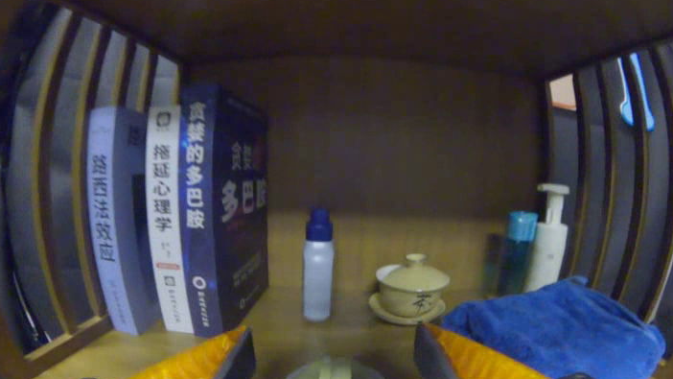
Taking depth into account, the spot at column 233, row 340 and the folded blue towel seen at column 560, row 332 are twenty-four centimetres apart.
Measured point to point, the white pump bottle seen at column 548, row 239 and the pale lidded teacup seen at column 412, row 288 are nineteen centimetres apart.
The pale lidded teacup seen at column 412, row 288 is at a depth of twenty-nine centimetres.
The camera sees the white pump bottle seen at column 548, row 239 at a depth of thirty-one centimetres.
